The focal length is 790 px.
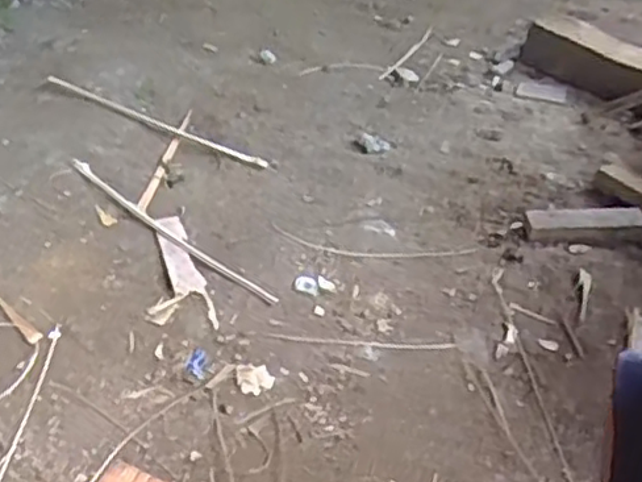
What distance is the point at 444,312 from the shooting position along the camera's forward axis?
118.4 cm

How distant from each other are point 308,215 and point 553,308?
406mm

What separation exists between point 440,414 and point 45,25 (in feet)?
4.067

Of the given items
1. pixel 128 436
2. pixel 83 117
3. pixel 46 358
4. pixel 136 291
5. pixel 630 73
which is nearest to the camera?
pixel 128 436

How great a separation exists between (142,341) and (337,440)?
0.966 ft

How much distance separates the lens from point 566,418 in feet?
3.451

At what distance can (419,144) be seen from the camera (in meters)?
1.592

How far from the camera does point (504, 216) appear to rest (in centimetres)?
145.7

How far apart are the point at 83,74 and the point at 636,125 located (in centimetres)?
116.0

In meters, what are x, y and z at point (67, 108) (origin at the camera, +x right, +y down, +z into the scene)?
(-0.487, -0.254, 1.486)

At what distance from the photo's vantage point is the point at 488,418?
102.5cm

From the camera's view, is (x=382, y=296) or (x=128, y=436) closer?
(x=128, y=436)

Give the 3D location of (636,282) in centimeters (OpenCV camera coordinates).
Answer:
(50.0, 6.6, 131.8)

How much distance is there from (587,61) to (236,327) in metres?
1.158

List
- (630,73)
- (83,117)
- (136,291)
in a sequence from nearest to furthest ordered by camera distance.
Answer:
(136,291) < (83,117) < (630,73)

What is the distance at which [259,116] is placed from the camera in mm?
1628

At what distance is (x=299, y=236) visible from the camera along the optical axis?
125.5cm

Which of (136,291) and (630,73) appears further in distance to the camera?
(630,73)

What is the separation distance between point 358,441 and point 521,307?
1.285ft

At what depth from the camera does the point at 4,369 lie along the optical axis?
39.13 inches

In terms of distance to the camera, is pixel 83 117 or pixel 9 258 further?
pixel 83 117

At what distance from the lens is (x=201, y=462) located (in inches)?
35.61

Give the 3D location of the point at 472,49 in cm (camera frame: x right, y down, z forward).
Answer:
(37.7, -47.8, 202.0)
